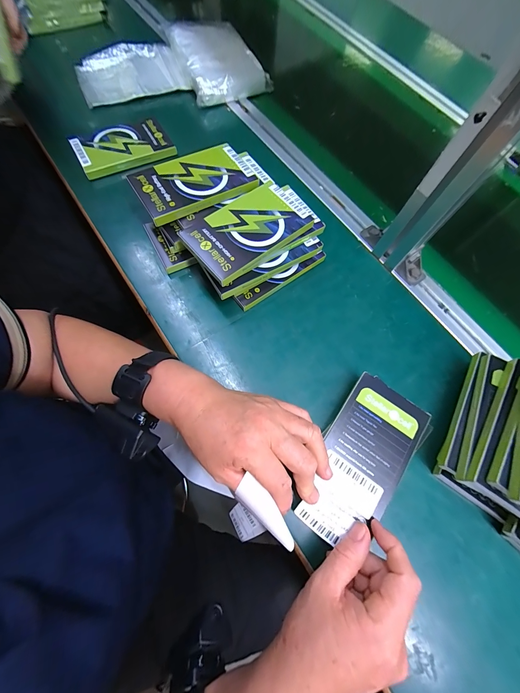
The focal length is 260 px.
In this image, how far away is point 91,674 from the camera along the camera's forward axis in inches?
6.82

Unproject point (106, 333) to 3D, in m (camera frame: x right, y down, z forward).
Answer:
(-0.176, -0.015, 0.299)

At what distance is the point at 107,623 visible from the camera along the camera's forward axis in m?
0.187

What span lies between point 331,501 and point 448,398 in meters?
0.181

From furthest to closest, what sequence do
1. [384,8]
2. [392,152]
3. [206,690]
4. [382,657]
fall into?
[384,8], [392,152], [206,690], [382,657]

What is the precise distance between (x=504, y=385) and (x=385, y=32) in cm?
134.1

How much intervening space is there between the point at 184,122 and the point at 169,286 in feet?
1.117

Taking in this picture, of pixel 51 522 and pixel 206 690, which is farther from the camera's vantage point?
pixel 206 690

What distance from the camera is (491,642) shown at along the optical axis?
22.6cm

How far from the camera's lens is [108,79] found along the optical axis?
0.446 metres

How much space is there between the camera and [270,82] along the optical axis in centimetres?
45.9

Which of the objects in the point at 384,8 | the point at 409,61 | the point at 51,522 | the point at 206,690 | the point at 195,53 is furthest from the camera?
the point at 409,61

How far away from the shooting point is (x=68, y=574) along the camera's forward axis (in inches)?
7.43

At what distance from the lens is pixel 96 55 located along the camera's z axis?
17.45 inches

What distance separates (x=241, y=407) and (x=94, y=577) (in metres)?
0.168

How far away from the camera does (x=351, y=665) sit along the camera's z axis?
0.553ft

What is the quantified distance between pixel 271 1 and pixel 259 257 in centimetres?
90.4

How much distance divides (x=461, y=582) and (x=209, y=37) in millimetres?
796

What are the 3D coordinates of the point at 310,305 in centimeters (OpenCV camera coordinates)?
(6.4, -5.2, 33.2)

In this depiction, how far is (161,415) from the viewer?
0.243 meters

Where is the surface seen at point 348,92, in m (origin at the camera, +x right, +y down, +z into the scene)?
(0.152, -0.438, 0.450)

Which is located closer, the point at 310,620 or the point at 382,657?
the point at 382,657

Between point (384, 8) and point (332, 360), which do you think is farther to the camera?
point (384, 8)
